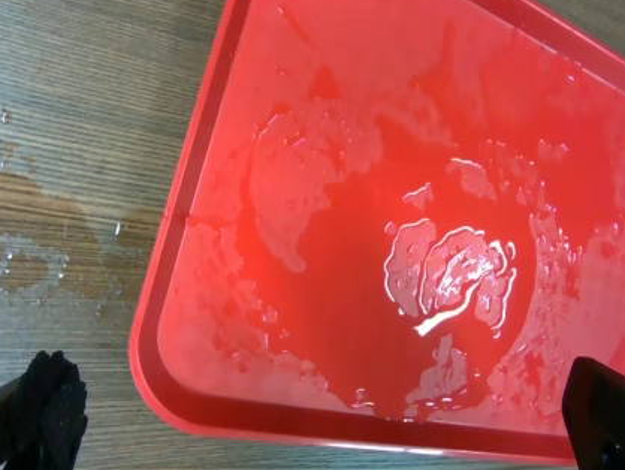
whats the distance gripper tips -> the wet red tray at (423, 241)
Answer in a sentence.
Measured from the fingertips, the wet red tray is 22.1cm away.
